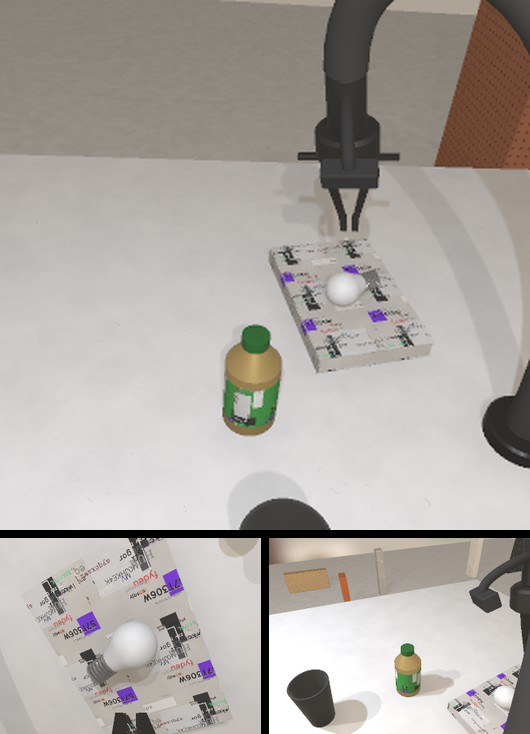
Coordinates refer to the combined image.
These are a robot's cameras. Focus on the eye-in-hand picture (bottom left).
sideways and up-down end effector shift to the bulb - 0.3 cm to the left, 3.6 cm up.
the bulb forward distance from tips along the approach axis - 5.4 cm.
